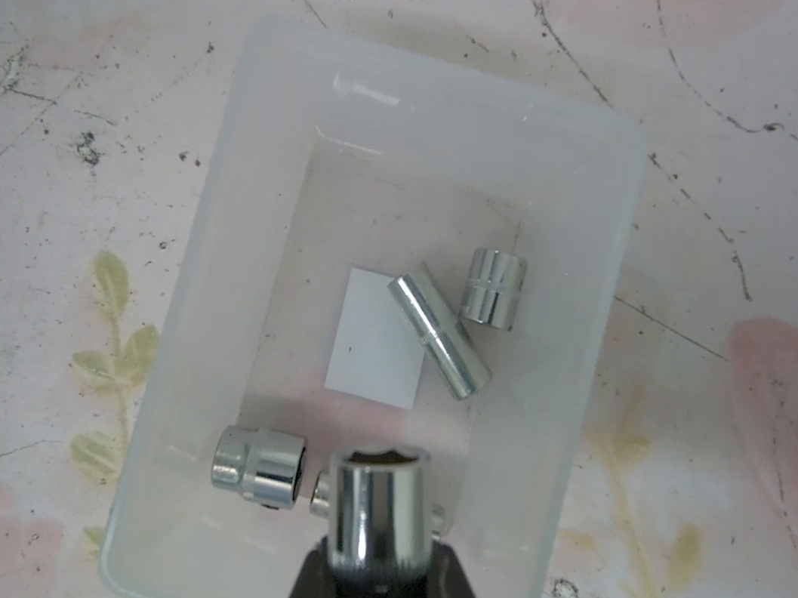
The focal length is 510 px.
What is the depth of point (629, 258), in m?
0.20
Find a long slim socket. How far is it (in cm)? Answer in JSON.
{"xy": [439, 326], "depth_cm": 18.3}
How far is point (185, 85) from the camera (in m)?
0.21
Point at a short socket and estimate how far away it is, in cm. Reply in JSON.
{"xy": [495, 285], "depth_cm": 18.4}
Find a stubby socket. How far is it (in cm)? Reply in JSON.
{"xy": [261, 473], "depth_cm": 17.3}
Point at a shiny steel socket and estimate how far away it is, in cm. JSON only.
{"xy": [378, 507], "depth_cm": 8.1}
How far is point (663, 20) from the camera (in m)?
0.21
